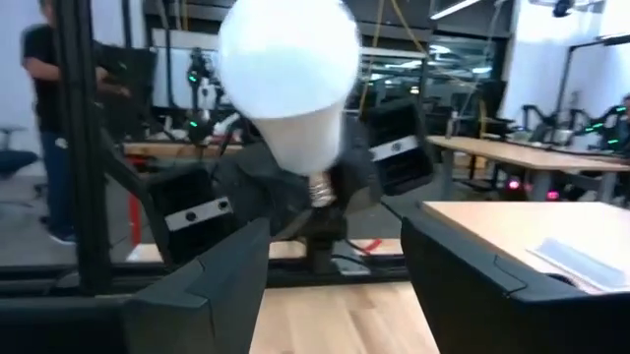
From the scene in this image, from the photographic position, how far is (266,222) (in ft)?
0.332

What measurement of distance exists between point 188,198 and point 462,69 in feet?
16.997

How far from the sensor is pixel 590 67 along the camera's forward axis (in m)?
3.350

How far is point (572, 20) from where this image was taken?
398.8cm

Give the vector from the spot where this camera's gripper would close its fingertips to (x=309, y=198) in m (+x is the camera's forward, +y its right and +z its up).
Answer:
(0.035, -0.012, 0.008)

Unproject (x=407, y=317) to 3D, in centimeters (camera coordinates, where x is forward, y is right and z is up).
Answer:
(48.6, 14.3, -21.7)

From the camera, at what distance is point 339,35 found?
12.2 cm

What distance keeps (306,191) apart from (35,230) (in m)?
3.138

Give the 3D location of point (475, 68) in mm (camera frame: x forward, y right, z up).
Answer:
(4615, 2356, 1538)

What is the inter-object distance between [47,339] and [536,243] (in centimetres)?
93.7

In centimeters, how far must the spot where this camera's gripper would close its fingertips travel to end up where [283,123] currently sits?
4.8

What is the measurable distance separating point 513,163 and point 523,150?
0.607 m

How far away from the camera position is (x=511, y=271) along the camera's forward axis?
68 mm

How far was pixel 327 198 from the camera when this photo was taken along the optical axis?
6.12 inches

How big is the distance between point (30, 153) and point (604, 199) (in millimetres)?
4679

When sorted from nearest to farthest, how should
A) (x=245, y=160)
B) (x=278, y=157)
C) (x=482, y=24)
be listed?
1. (x=278, y=157)
2. (x=245, y=160)
3. (x=482, y=24)

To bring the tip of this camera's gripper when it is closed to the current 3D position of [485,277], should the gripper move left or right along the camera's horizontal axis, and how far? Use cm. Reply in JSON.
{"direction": "right", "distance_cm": 2.5}

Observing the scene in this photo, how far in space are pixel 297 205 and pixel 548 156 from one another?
310.1 centimetres

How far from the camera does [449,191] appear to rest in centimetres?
372.7

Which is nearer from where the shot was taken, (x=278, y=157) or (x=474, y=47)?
(x=278, y=157)

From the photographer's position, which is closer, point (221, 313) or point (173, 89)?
point (221, 313)

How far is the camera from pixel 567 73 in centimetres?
340.9

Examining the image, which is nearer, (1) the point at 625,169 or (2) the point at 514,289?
(2) the point at 514,289

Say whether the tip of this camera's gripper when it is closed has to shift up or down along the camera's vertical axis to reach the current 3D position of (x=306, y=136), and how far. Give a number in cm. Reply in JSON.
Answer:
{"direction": "up", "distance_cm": 3.4}

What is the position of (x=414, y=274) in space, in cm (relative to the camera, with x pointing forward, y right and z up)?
(9.5, 3.0, -3.0)

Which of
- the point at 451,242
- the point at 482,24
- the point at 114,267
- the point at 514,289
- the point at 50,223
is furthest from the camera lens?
the point at 482,24

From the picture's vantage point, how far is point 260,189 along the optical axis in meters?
0.177
